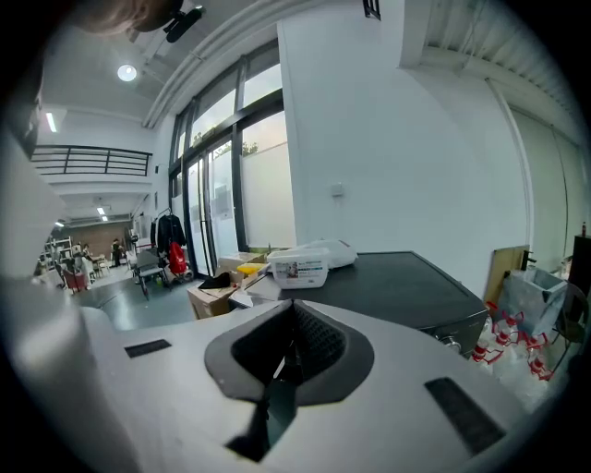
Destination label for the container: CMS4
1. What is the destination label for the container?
CMS4
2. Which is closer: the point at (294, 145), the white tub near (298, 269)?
white tub near (298, 269)
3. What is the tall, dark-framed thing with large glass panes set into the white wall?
It is a glass door with windows around and above it.
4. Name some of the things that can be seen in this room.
A gripper, a plastic container, cardboard boxes, bags, hanging clothes, a railing and ceiling lights.
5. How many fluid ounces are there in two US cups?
16 fluid ounces
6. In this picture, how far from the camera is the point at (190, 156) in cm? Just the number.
223.2
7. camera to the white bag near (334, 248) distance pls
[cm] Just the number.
49.4
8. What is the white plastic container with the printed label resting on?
It is resting on a dark, flat-topped surface.
